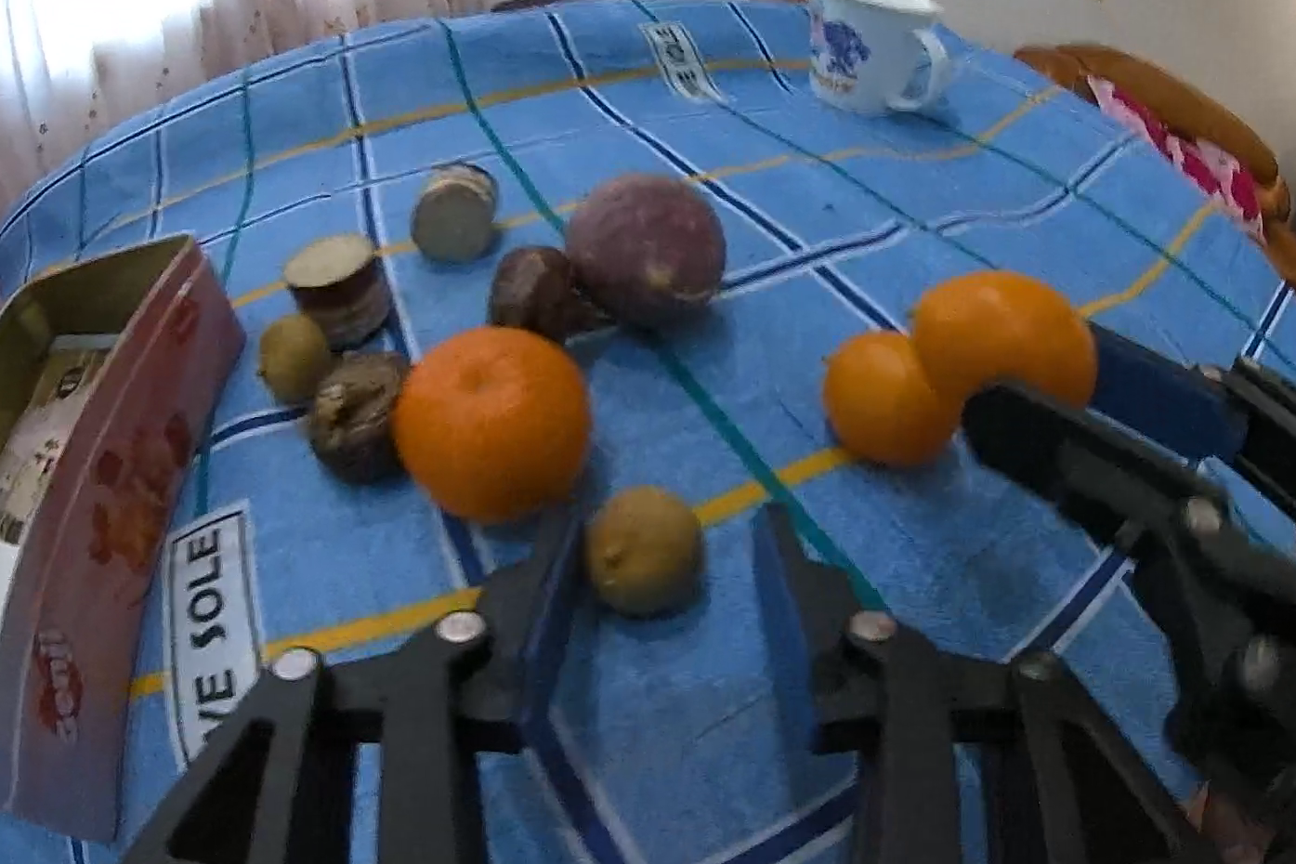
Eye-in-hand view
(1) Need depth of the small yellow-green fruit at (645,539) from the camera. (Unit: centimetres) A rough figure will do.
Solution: That's 11 cm.
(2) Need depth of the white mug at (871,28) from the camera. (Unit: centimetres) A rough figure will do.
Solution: That's 32 cm.
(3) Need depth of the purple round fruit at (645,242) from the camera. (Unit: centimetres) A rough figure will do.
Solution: That's 16 cm.
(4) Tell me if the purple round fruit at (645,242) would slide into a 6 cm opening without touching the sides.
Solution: Yes
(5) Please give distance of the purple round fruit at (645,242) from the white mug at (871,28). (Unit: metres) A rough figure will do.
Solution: 0.30 m
